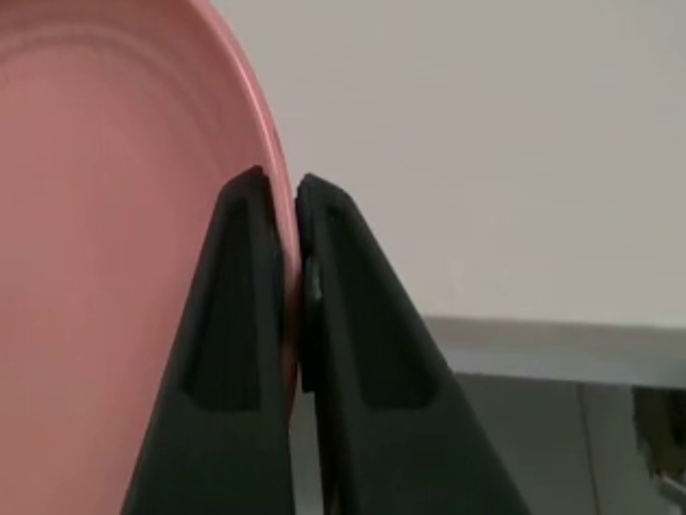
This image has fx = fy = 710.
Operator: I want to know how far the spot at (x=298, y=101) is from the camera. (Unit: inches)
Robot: Approximately 16.0 inches.
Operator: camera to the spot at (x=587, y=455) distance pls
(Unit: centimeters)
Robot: Approximately 61.3 centimeters.
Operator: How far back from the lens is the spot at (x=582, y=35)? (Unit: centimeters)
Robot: I'd say 43.2 centimeters.
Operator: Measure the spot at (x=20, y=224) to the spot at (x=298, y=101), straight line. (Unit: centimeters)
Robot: Somewhere around 26.7 centimeters.
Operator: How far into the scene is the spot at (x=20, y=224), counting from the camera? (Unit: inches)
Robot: It's 6.2 inches away.
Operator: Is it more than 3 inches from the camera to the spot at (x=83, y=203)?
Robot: yes
